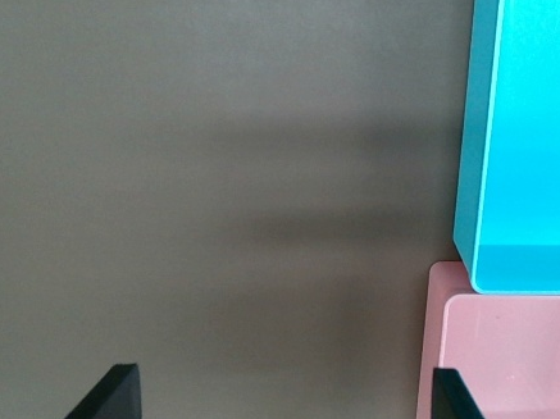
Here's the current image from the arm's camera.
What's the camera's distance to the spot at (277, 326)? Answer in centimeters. 58.6 centimeters.
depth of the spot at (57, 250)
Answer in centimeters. 57.2 centimeters.
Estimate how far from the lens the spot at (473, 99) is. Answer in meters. 0.464 meters.
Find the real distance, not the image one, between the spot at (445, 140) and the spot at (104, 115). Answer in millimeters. 355 millimeters.
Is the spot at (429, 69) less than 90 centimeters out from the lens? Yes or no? Yes.
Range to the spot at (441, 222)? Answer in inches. 21.1 inches.
